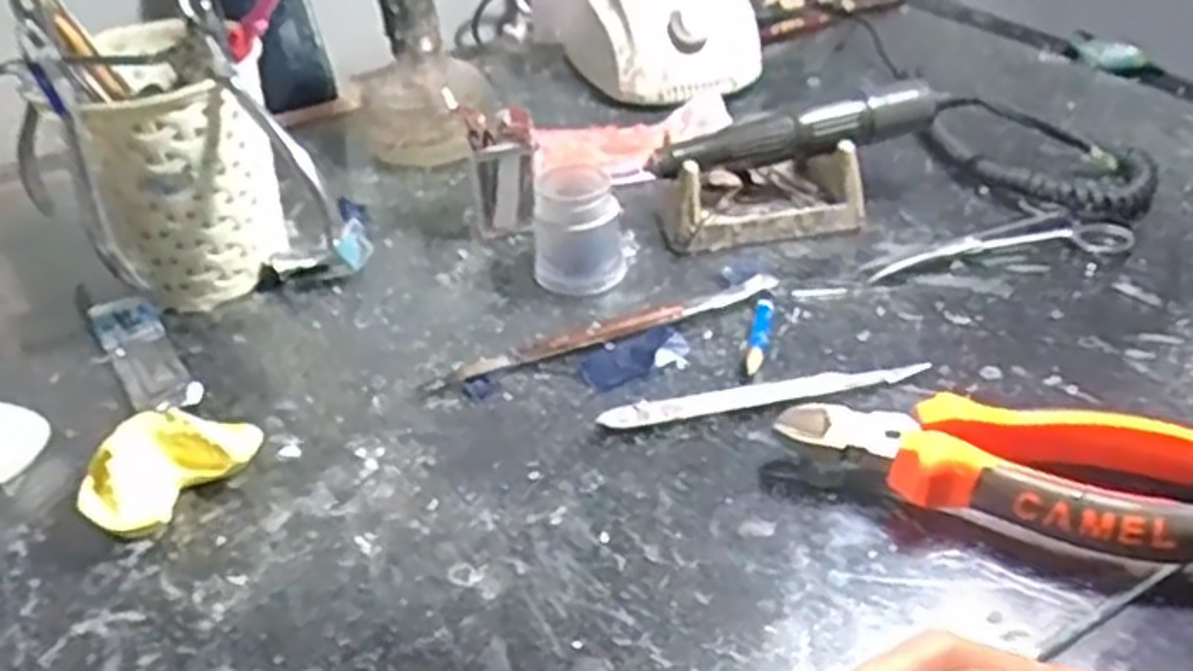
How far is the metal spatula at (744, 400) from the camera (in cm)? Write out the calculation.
Edges: (595, 421), (932, 365)
Real size across the view ≈ 14.1 cm
Apparent size = √((932 - 595)² + (421 - 365)²) = 342 px
Focal length ≈ 1040 px
Depth = focal length × real size / apparent size = 1040 × 14.1 / 342 = 42.9 cm
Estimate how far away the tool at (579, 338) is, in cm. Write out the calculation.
Edges: (424, 387), (778, 284)
Real size across the view ≈ 16.6 cm
Apparent size = √((778 - 424)² + (387 - 284)²) = 369 px
Depth = focal length × real size / apparent size = 1040 × 16.6 / 369 = 46.8 cm
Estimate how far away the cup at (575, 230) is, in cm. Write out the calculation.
Edges: (580, 165), (580, 296)
Real size across the view ≈ 6.3 cm
Apparent size = 296 - 165 = 131 px
Depth = focal length × real size / apparent size = 1040 × 6.3 / 131 = 50.0 cm
